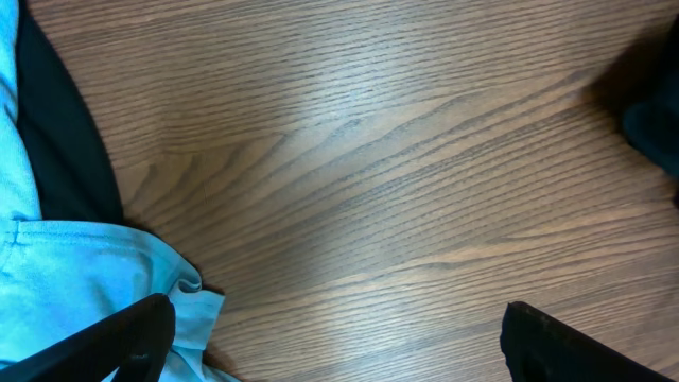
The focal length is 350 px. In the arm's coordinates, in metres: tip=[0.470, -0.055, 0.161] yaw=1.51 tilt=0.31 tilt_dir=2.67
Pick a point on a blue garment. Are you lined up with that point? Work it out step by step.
Blue garment: at (81, 268)
Where the gripper would land: (311, 199)
Error right in the picture ≈ -0.149 m
Error up in the picture ≈ -0.038 m
Picture right, in the arm's axes = (cos(yaw), sin(yaw)) = (cos(1.51), sin(1.51)) = (0.061, 0.998)
Picture up, in the arm's axes = (-sin(yaw), cos(yaw)) = (-0.998, 0.061)
Move = error right * picture right + error up * picture up = -0.149 * (0.061, 0.998) + (-0.038) * (-0.998, 0.061) = (0.029, -0.151) m
Target = tip + move = (0.470, -0.055) + (0.029, -0.151) = (0.499, -0.206) m
Distance to move = sqrt(0.029^2 + (-0.151)^2) = 0.154 m
Lined up (within 0.02 m)? 0.154 >= 0.02, so no
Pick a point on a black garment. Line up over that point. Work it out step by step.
Black garment: at (79, 195)
Where the gripper would land: (311, 199)
Error right in the picture ≈ -0.152 m
Error up in the picture ≈ 0.008 m
Picture right, in the arm's axes = (cos(yaw), sin(yaw)) = (cos(1.51), sin(1.51)) = (0.061, 0.998)
Picture up, in the arm's axes = (-sin(yaw), cos(yaw)) = (-0.998, 0.061)
Move = error right * picture right + error up * picture up = -0.152 * (0.061, 0.998) + 0.008 * (-0.998, 0.061) = (-0.017, -0.151) m
Target = tip + move = (0.470, -0.055) + (-0.017, -0.151) = (0.453, -0.206) m
Distance to move = sqrt((-0.017)^2 + (-0.151)^2) = 0.152 m
Lined up to begin with (within 0.02 m)? 0.152 >= 0.02, so no
